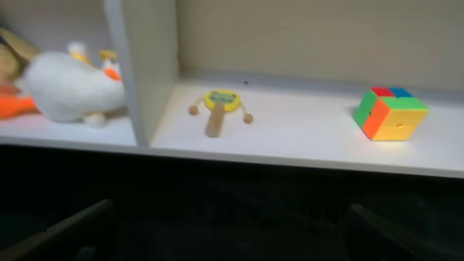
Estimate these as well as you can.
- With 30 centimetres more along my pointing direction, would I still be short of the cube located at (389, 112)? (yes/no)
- no
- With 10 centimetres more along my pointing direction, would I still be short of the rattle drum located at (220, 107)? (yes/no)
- yes
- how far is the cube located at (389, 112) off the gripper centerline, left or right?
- right: 18 centimetres
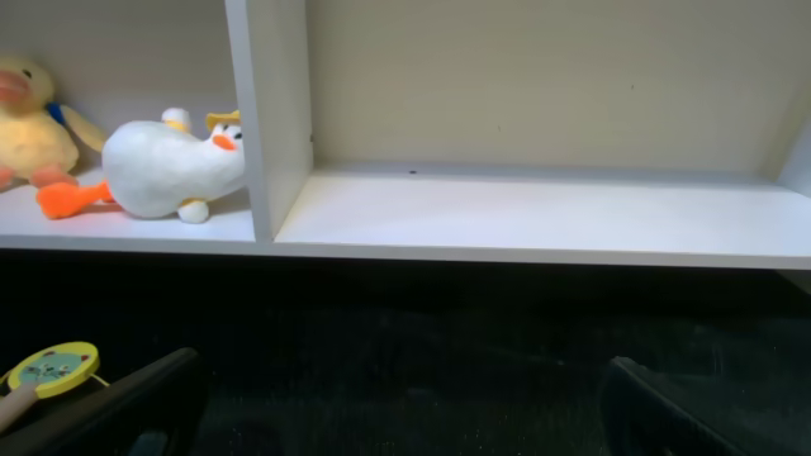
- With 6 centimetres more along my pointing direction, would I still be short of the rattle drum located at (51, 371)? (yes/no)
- yes
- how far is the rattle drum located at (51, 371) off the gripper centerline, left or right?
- left: 25 centimetres
